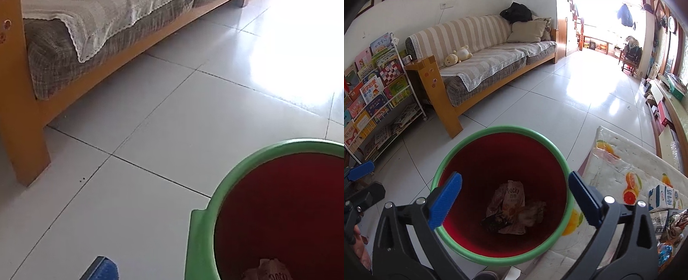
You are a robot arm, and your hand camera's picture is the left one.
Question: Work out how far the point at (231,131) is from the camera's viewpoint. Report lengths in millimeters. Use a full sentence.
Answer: Measured from the camera, the point at (231,131) is 1053mm away.

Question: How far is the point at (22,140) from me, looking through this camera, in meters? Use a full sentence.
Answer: Seen from the camera, the point at (22,140) lies at a depth of 0.773m.

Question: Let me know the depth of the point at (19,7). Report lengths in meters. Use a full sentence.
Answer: Looking through the camera, the point at (19,7) is about 0.600m away.

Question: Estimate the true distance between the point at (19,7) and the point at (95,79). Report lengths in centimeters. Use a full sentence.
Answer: The Euclidean distance from the point at (19,7) to the point at (95,79) measures 39.5cm.

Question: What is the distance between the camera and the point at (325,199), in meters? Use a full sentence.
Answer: The distance from the camera to the point at (325,199) is 0.329m.

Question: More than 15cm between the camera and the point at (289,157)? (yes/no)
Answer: yes

